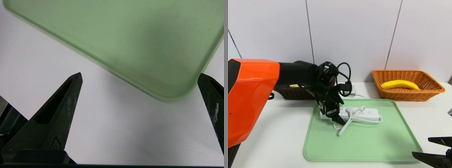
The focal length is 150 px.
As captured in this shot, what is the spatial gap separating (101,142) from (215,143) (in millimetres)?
147

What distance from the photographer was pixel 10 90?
293 millimetres

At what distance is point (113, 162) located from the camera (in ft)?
0.683

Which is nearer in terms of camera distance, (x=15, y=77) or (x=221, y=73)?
(x=221, y=73)

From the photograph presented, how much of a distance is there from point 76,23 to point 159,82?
0.543ft

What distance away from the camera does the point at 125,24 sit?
0.734 ft

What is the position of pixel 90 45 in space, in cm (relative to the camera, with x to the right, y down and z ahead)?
(-3.2, -6.0, 24.0)

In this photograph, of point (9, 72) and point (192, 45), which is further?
point (9, 72)

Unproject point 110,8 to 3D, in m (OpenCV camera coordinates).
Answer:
(-0.002, -0.117, 0.236)

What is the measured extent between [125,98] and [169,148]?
0.087m

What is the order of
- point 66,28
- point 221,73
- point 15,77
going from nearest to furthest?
point 221,73
point 66,28
point 15,77

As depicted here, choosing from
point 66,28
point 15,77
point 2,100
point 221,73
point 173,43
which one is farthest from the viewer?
point 2,100

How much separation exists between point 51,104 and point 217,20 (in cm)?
21.1

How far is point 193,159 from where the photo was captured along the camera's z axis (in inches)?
6.81

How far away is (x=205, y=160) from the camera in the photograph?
16.8 centimetres

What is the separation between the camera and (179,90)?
0.610 ft

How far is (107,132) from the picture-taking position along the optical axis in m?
0.216

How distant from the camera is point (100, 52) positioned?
0.764 feet

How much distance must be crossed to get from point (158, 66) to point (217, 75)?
0.073 metres

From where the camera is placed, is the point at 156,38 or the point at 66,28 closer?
the point at 156,38

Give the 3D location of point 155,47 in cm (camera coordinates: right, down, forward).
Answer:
(6.0, -5.1, 20.4)

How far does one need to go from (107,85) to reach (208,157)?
0.159m

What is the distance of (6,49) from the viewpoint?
309mm
